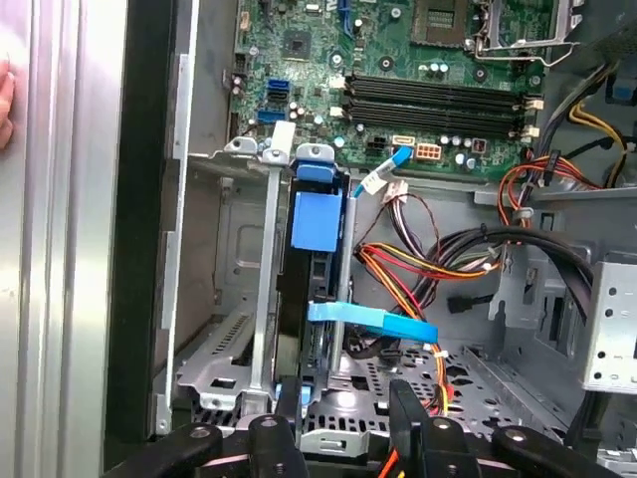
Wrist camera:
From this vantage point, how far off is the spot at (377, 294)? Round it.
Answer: Measured from the camera, the spot at (377, 294) is 34 cm away.
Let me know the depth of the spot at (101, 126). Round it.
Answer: In this image, the depth of the spot at (101, 126) is roughly 34 cm.
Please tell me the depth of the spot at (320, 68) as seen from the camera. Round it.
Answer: From the viewpoint of this photo, the spot at (320, 68) is 31 cm away.
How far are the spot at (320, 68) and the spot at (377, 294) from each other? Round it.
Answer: The spot at (320, 68) and the spot at (377, 294) sit about 19 cm from each other.
